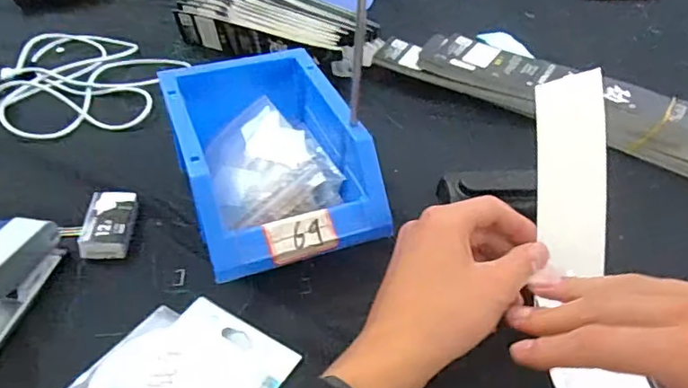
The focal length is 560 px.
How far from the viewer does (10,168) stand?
0.473m

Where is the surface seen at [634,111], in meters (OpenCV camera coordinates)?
(0.252, -0.071, 0.493)

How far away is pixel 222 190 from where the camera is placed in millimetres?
400

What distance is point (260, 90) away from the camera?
45.6 cm

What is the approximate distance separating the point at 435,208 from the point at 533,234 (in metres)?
0.073

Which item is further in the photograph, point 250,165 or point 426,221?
point 250,165

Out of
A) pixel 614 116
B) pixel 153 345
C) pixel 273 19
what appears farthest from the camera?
pixel 273 19

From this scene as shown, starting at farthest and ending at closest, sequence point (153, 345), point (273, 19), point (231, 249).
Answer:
point (273, 19) → point (231, 249) → point (153, 345)

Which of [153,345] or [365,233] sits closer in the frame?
[153,345]

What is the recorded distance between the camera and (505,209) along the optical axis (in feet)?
1.181

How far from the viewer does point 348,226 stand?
37.8 cm

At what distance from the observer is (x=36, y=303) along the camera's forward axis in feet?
1.209

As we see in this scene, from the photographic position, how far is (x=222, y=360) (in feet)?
1.085

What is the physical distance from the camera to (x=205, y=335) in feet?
1.127

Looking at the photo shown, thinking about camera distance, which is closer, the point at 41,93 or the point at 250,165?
the point at 250,165

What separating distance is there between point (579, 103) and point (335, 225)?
17.5 cm

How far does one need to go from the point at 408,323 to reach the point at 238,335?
118 mm

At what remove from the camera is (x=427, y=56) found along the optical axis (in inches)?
22.09

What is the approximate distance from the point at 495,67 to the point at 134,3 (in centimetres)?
45.5

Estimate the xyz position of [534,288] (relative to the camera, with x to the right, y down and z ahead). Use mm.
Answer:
(104, 52, 310)

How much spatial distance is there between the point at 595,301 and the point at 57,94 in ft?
1.562

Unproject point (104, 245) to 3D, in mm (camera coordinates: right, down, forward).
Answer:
(-166, 36, 391)

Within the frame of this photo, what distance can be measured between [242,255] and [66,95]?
28.9 centimetres
